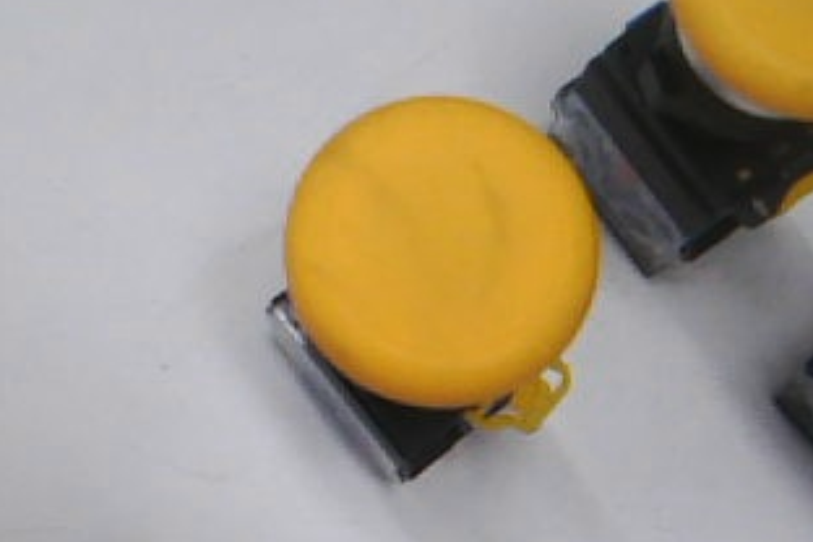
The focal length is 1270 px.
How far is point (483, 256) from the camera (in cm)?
15.1
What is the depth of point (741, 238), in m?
0.235
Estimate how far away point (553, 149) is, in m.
0.157
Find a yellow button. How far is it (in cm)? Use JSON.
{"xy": [444, 228], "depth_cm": 15.2}
